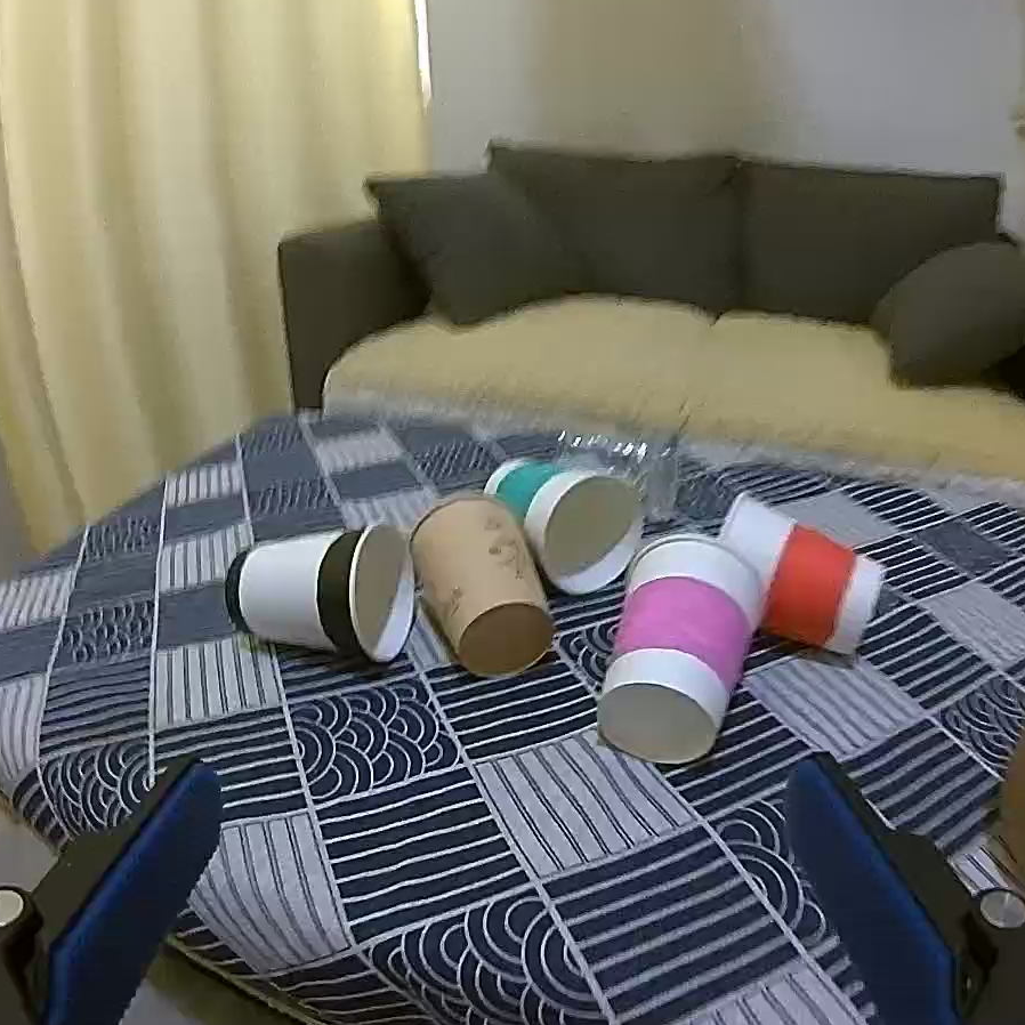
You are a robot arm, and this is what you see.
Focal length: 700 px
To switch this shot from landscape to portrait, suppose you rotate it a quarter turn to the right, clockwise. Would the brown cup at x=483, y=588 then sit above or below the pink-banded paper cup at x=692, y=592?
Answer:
Above
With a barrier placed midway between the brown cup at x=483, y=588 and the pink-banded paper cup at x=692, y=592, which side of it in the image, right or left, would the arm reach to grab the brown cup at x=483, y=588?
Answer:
Left
